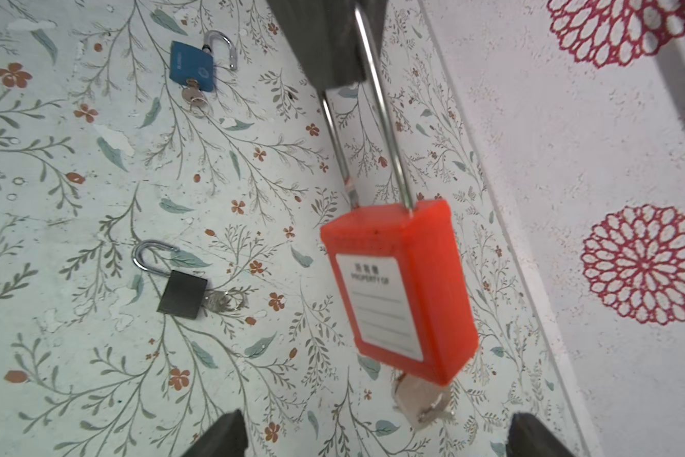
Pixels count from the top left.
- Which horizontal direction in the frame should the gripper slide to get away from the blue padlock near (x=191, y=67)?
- right
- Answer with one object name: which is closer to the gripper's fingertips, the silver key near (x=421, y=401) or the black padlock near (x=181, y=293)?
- the black padlock
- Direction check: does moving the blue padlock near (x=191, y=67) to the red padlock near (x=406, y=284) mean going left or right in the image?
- right
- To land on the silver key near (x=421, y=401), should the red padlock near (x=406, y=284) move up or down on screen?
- down
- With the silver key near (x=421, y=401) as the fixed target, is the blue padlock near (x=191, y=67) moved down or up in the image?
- down
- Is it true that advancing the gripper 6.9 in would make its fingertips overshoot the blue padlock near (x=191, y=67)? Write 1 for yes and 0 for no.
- 0
